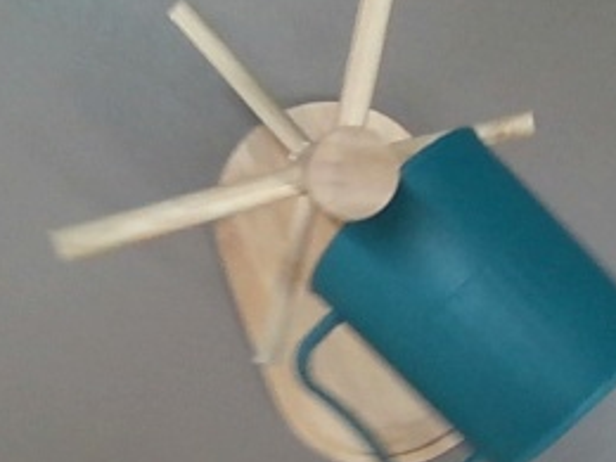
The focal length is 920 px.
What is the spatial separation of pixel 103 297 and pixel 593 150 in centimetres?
29.6

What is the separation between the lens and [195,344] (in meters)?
0.537

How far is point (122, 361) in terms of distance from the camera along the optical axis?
536 millimetres

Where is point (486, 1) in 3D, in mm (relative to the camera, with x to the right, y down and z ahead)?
(100, -126, 532)

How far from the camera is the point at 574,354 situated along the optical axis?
28.6 centimetres

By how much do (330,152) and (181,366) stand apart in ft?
1.051

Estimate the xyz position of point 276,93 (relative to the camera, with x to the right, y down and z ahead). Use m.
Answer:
(-0.018, -0.075, 0.530)

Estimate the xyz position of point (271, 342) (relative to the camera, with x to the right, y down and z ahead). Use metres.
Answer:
(-0.021, 0.065, 0.528)

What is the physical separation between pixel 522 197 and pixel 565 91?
0.249 metres

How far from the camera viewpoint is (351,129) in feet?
0.804

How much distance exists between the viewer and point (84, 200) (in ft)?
1.735

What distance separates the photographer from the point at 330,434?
1.758 ft

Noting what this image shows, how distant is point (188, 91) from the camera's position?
0.528 metres

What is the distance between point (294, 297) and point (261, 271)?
2.4 centimetres

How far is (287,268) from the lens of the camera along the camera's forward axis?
509mm

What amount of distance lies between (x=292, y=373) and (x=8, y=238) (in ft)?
0.588

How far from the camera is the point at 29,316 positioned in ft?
1.743

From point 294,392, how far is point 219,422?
0.164 feet
